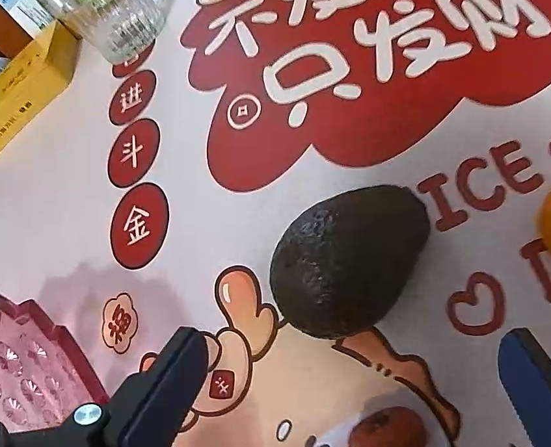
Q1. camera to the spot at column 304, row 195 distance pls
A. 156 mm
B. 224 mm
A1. B

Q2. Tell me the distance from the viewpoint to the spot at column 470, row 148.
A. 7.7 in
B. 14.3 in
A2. A

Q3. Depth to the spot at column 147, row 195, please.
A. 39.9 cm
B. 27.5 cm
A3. B

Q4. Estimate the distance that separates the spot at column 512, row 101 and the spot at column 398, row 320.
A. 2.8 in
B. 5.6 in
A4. B

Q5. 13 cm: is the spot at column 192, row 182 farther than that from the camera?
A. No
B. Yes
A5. B

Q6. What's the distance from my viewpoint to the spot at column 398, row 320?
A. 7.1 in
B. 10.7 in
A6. A

